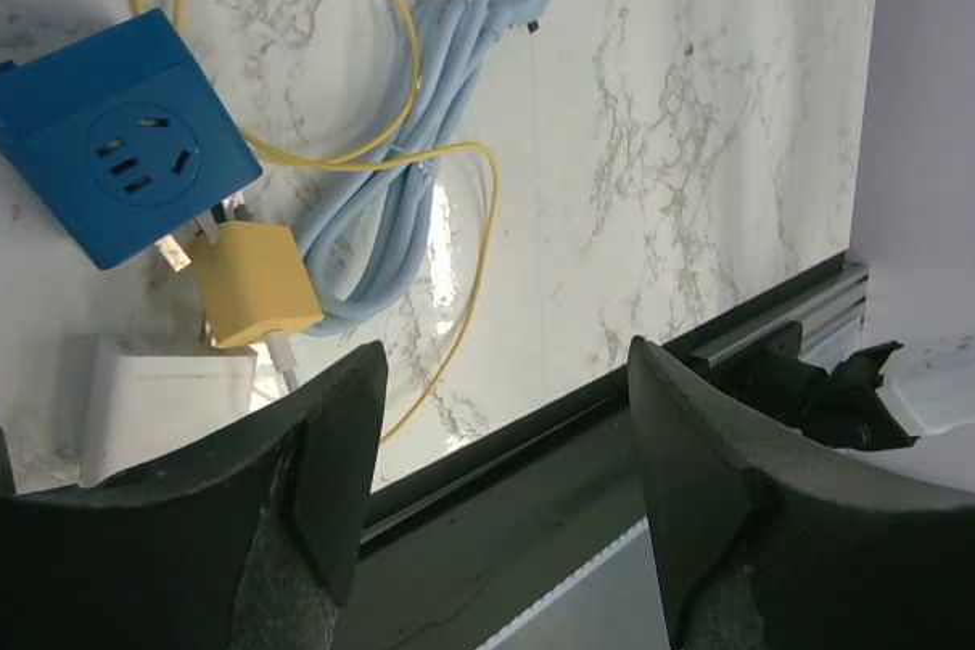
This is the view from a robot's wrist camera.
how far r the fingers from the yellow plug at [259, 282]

It measures 13 cm.

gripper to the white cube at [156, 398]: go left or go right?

It's left for the white cube at [156, 398].

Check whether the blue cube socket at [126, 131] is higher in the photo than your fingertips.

Yes.

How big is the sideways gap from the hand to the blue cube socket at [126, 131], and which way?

11 cm left or so.

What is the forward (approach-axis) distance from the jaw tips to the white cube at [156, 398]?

Approximately 3 cm.

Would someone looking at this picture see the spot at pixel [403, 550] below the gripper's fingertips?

Yes.

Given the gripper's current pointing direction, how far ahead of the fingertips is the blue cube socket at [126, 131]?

7 cm ahead.

